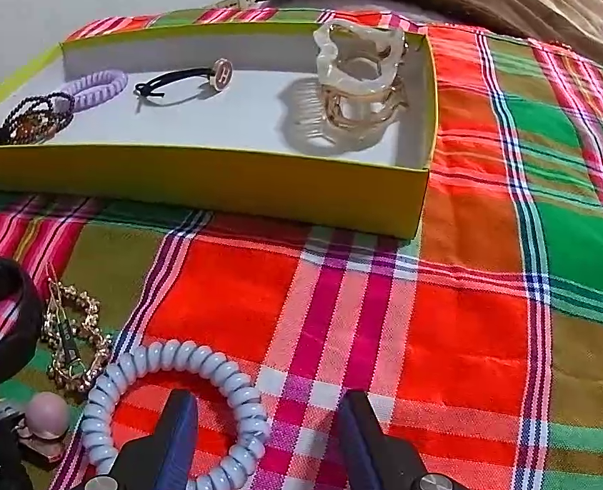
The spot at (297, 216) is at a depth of 17.1 centimetres.
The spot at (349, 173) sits 15.1 centimetres from the camera.
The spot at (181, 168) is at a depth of 16.6 centimetres.
